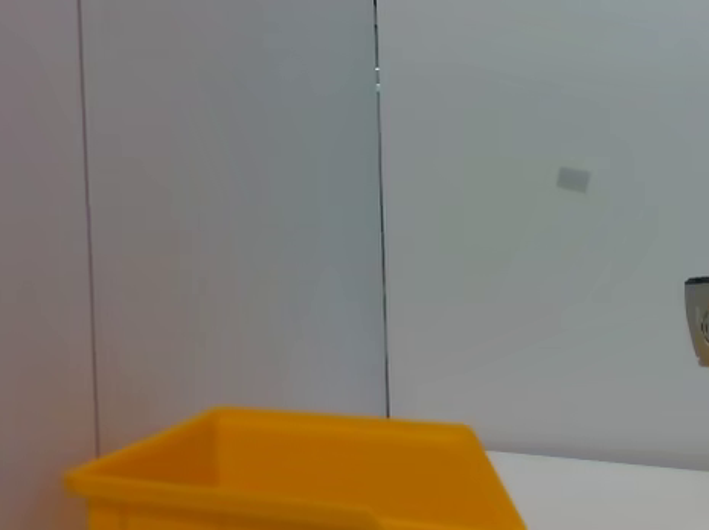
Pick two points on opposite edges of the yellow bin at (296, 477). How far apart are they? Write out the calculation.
Physical size ≈ 24.0 cm
Edge pixels: (66, 477), (499, 477)
Size in pixels = 499 - 66 = 433 px
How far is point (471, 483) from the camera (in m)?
0.555
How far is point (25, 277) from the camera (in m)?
0.514
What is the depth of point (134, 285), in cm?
59.5
